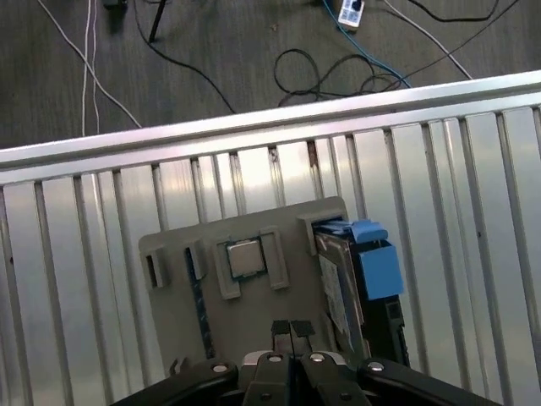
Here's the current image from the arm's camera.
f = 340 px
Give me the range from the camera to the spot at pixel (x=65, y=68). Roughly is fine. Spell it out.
Forty-seven inches

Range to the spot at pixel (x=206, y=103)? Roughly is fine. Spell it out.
Forty-seven inches

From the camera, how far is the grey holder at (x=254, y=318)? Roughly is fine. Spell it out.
Thirteen inches

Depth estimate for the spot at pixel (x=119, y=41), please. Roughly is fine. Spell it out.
Forty-seven inches

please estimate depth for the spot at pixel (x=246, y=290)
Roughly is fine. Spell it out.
Thirteen inches

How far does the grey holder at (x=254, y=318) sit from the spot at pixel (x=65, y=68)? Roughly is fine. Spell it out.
Fifty inches

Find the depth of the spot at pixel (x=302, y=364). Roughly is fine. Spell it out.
Four inches

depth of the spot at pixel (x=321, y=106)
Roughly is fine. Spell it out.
Fourteen inches

